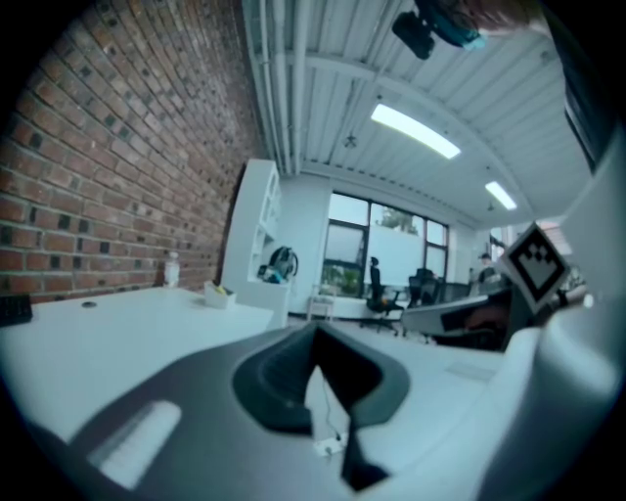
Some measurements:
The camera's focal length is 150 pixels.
The point at (315,278): more than 600 cm from the lens or not?
Answer: no
The point at (272,248): more than 100 cm from the lens or not?
Answer: yes
The point at (388,199): more than 700 cm from the lens or not?
Answer: no
The point at (289,270): more than 84 cm from the lens or not?
Answer: yes
The point at (334,197): more than 120 cm from the lens or not?
Answer: yes
